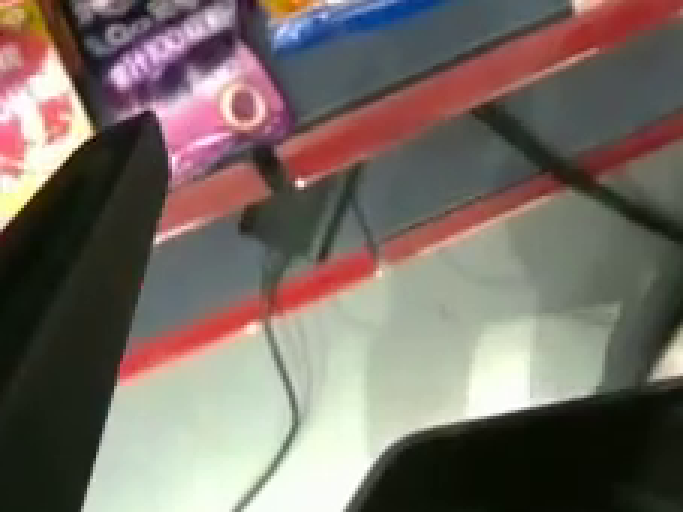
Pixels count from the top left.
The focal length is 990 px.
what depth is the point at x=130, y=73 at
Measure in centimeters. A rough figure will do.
69 cm
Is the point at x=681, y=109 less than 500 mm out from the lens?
No
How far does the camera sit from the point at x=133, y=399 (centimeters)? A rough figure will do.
122 cm
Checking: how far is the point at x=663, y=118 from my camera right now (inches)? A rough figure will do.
41 in
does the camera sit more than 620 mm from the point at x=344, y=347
Yes
